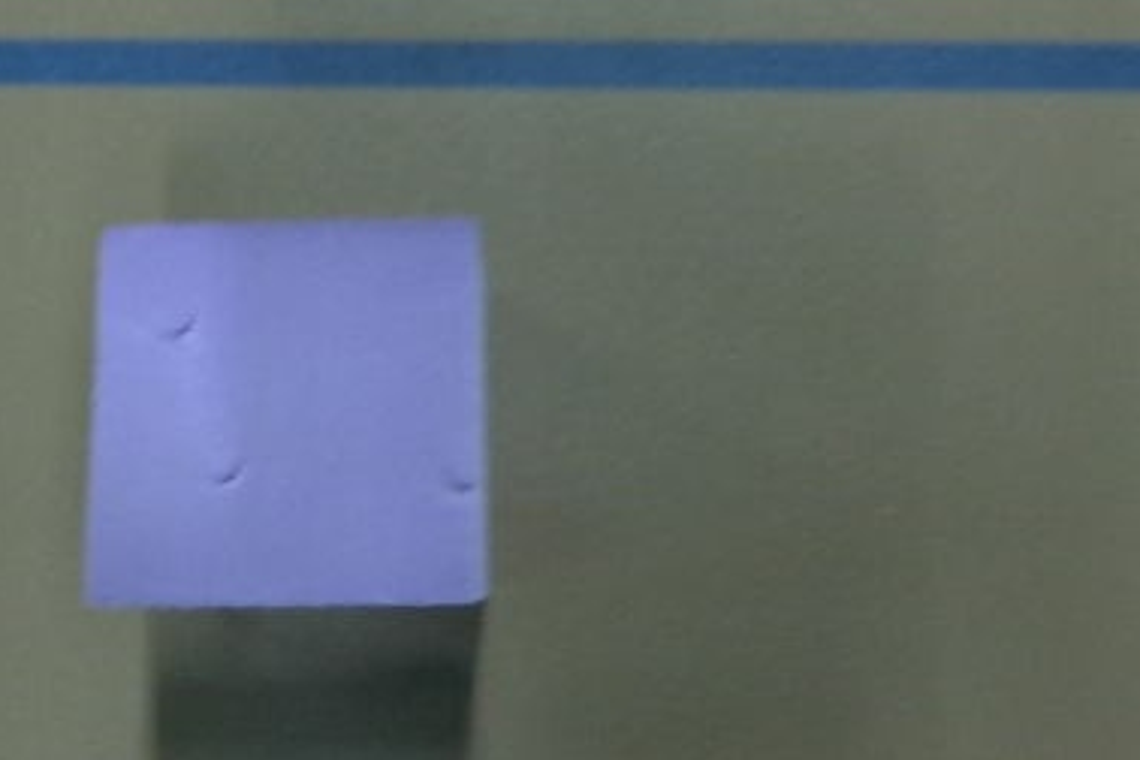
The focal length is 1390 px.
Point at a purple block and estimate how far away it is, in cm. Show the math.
Pixel: (285, 456)
Edge pixels: (95, 413), (481, 413)
Size in pixels = 481 − 95 = 386 px
Real size ≈ 6.0 cm
Depth = focal length × real size / size in pixels = 1390 × 6.0 / 386 = 21.6 cm
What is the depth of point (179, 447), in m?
0.216
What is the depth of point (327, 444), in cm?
21.4
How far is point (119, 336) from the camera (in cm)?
22.0
